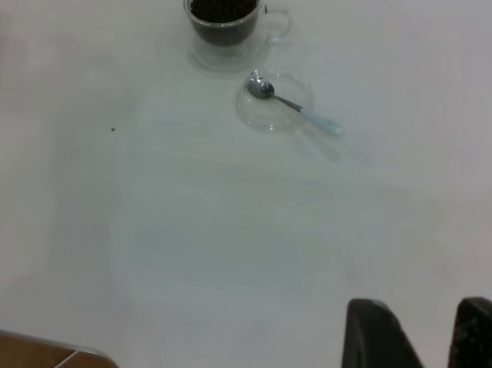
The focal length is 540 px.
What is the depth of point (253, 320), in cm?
46.6
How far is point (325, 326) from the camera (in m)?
0.458
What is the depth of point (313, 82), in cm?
60.3
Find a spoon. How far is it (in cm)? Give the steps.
Pixel: (259, 88)
Edges: (249, 80), (335, 135)
Apparent size = sqrt((335 - 249)**2 + (135 - 80)**2) = 102 px
Real size ~ 11.6 cm
Depth = focal length * real size / apparent size = 540 * 11.6 / 102 = 61.4 cm
